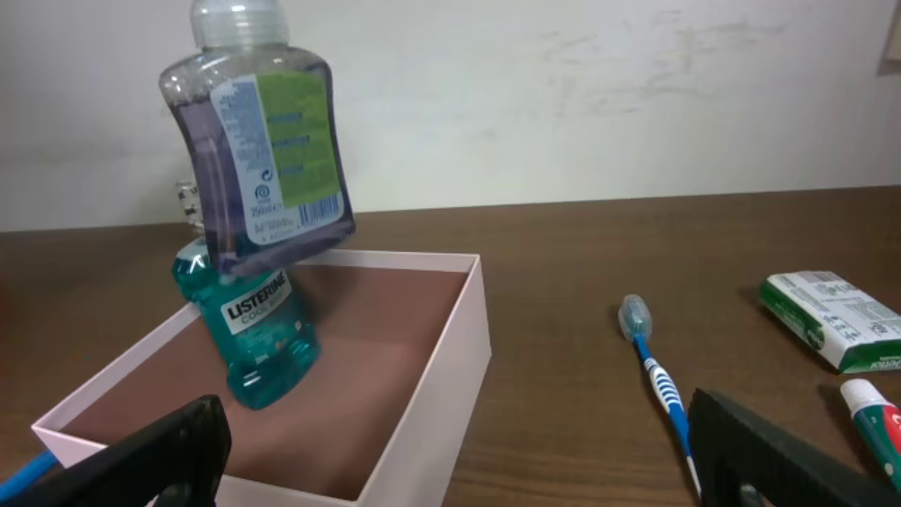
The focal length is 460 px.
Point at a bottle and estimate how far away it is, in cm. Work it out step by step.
Location: (245, 90)
Edges: (188, 148), (331, 106)
Span in the image = √((331 - 188)² + (148 - 106)²) = 149 px
Physical span ≈ 7.3 cm
Distance = focal length · physical span / span in the image = 460 · 7.3 / 149 = 22.5 cm
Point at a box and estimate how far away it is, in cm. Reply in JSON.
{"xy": [839, 321], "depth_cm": 30.6}
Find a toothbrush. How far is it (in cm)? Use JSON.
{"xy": [634, 310], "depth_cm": 35.8}
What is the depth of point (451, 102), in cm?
57.7
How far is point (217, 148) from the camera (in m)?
0.213
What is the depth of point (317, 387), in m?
0.363
